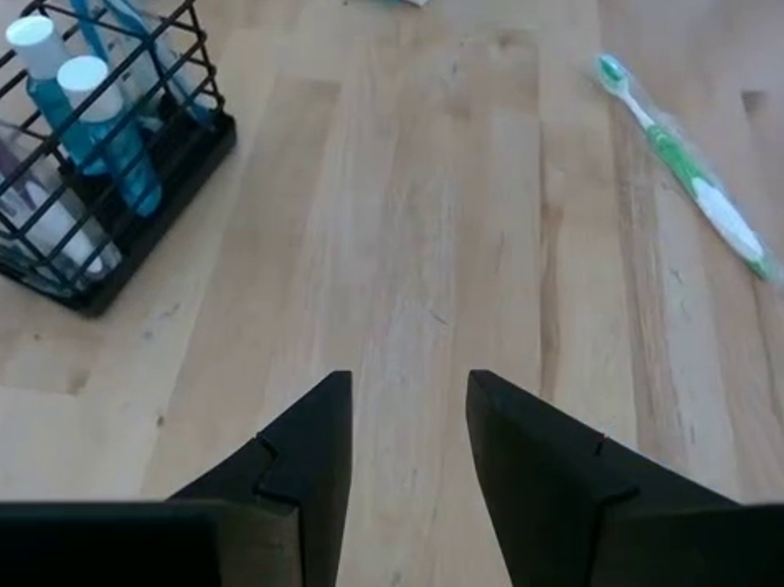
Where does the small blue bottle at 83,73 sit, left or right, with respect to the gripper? My answer: left.
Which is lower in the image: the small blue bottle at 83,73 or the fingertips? The fingertips are lower in the image.
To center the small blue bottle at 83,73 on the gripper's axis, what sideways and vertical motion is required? You'd move 13.5 centimeters left and 6.8 centimeters up.
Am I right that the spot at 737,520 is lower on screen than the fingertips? Yes.
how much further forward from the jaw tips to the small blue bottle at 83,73 Around 16.3 centimeters to go.
